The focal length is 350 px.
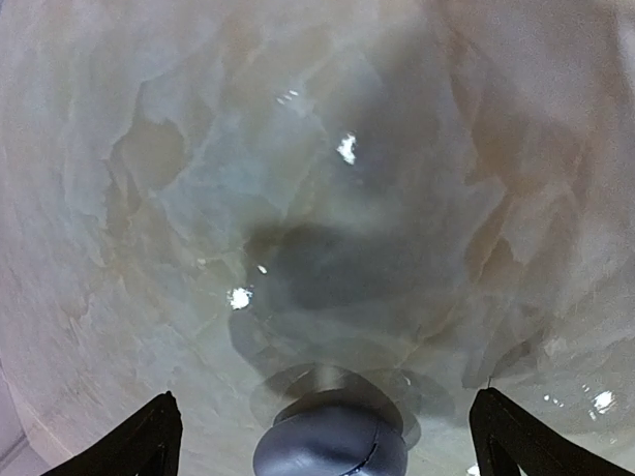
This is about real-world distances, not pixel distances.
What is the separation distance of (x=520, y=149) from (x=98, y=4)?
0.14 m

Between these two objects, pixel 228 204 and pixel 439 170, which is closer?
pixel 439 170

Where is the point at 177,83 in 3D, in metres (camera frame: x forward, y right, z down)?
(0.089, -0.040, -0.044)

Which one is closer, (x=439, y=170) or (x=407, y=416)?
(x=439, y=170)

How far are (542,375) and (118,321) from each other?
0.17m

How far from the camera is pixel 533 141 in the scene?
0.07 meters

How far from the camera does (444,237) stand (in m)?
0.09

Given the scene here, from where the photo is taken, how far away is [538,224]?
0.08 metres

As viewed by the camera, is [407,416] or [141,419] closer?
[141,419]

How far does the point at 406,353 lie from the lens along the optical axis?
0.10 meters

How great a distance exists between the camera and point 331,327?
10.6cm

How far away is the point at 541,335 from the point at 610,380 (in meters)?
0.04

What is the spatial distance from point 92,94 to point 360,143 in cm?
9.5

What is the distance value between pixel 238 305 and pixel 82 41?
0.363ft

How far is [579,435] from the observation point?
0.10 metres

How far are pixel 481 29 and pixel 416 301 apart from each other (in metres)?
0.07

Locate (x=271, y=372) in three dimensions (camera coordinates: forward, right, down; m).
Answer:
(0.123, -0.017, 0.049)

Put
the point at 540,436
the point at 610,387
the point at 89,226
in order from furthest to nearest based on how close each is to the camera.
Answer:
the point at 89,226, the point at 610,387, the point at 540,436

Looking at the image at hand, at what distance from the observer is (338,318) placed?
0.10m

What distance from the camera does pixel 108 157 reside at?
0.352 feet

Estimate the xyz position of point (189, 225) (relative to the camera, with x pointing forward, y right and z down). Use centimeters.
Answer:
(10.7, -4.1, -0.4)

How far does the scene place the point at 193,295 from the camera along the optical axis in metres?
0.12

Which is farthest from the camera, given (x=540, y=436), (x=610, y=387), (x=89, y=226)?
(x=89, y=226)
